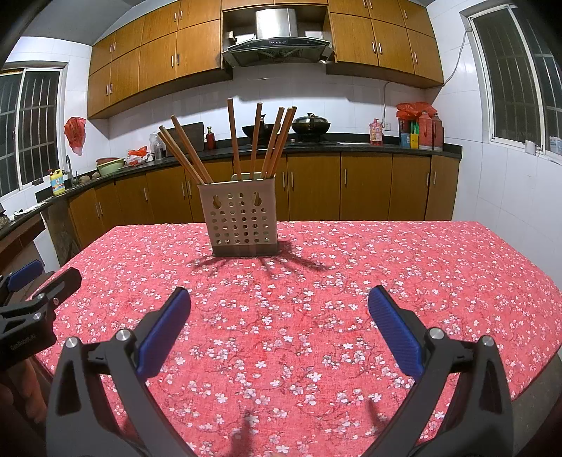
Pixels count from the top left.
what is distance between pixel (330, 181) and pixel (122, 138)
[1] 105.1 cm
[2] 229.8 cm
2
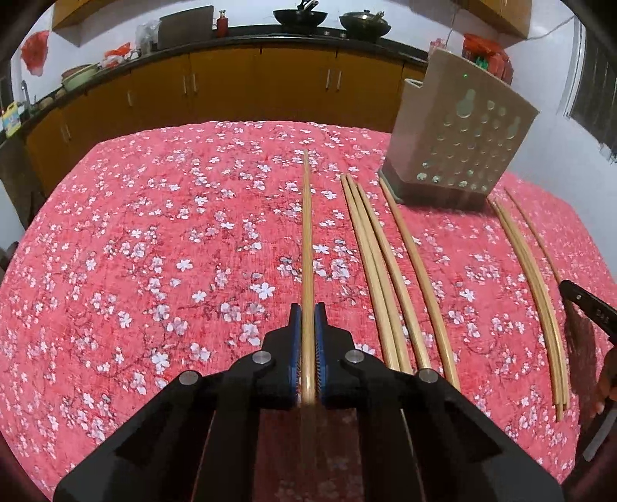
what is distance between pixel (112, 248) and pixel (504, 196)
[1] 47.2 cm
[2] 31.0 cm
1
